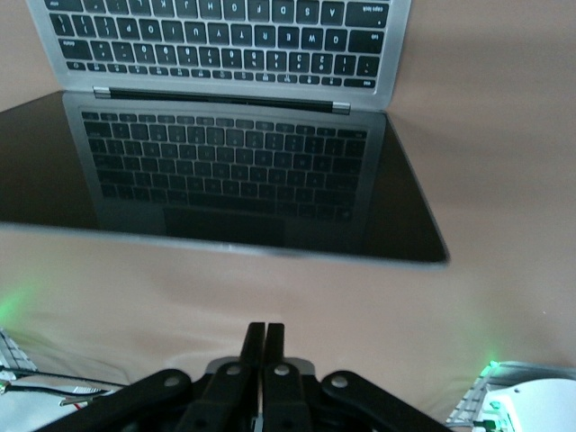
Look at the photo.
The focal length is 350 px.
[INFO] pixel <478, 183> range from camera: 34.8 cm
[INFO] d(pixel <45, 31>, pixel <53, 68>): 3.1 cm
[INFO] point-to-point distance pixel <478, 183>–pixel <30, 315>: 69.2 cm
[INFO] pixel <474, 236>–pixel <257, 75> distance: 29.1 cm
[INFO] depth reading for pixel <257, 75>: 29.6 cm
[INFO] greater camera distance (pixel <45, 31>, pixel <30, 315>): pixel <30, 315>
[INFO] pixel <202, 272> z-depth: 46.6 cm
